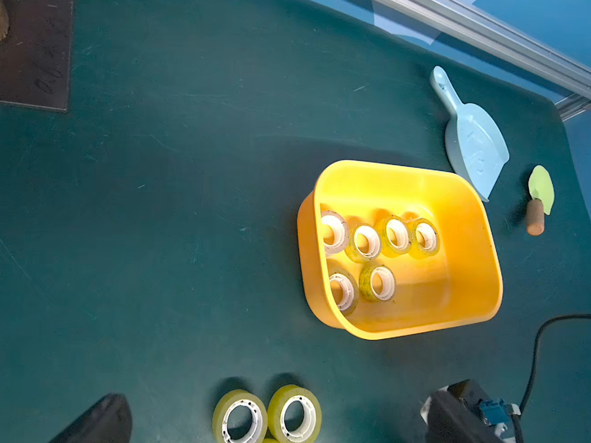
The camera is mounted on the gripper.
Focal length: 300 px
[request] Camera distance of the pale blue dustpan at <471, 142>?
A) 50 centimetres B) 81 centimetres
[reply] A
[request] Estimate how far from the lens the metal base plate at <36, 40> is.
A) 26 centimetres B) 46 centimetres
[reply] A
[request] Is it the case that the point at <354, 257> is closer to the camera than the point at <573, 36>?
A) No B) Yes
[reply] B
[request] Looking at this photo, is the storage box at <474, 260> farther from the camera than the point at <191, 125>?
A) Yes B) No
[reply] A
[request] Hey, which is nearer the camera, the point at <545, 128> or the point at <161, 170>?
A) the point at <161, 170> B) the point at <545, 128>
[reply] A
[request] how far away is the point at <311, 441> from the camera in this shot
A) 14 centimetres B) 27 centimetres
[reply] B
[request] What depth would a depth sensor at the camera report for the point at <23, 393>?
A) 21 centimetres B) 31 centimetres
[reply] A
